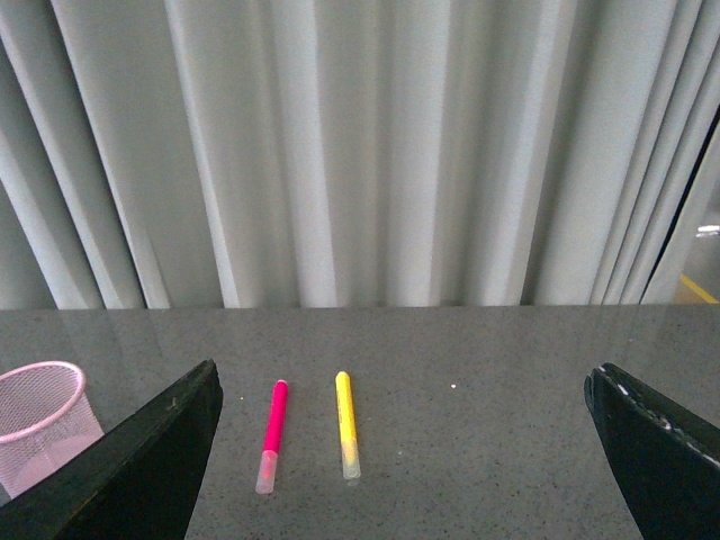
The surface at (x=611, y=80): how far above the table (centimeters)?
Its height is 31.0 centimeters.
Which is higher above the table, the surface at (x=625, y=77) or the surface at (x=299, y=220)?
The surface at (x=625, y=77) is higher.
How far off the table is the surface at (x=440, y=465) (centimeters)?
It's 0.0 centimeters up.
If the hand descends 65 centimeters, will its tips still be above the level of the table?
no
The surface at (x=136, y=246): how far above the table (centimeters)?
Its height is 10.9 centimeters.
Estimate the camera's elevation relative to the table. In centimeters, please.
It's 35.8 centimeters up.
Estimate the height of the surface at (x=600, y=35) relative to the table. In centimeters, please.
It's 35.4 centimeters up.
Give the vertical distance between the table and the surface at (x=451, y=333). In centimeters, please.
Its height is 0.0 centimeters.
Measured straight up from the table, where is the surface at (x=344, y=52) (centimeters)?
Its height is 34.2 centimeters.
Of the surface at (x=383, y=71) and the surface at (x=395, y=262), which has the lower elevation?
It's the surface at (x=395, y=262).
